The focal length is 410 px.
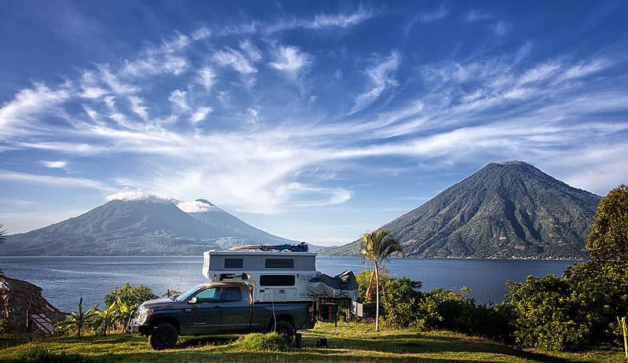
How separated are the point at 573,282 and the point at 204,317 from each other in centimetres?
1339

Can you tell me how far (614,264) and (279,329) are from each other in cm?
1447

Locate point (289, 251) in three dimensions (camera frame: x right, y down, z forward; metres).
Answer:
(-0.76, 2.14, 12.73)

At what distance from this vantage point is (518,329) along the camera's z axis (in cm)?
1495

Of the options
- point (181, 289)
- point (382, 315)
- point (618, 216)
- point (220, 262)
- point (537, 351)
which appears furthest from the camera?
point (181, 289)

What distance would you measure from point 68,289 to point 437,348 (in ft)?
199

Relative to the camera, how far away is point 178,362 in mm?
9133

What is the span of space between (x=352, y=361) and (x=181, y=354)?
163 inches

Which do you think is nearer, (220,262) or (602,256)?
(220,262)

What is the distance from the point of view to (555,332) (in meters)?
13.6

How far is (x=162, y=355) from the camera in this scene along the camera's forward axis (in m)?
10.1

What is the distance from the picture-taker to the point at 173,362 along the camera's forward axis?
9.17m

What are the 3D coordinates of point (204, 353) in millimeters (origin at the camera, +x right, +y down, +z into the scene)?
(-2694, 4239, 10164)

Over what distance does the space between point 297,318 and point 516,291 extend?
9431 millimetres

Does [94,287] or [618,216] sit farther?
[94,287]

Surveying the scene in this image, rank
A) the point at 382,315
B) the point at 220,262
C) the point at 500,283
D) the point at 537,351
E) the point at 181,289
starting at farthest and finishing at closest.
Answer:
the point at 500,283 → the point at 181,289 → the point at 382,315 → the point at 537,351 → the point at 220,262

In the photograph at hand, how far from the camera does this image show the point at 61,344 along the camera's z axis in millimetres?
11594

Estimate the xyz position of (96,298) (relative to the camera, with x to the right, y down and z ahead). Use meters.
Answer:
(-25.41, 13.65, 48.38)

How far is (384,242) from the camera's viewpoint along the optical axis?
16.8 m

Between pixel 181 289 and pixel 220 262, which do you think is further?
pixel 181 289

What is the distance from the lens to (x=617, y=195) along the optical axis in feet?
79.5

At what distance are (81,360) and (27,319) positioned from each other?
821 centimetres

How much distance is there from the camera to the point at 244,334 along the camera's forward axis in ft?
40.2
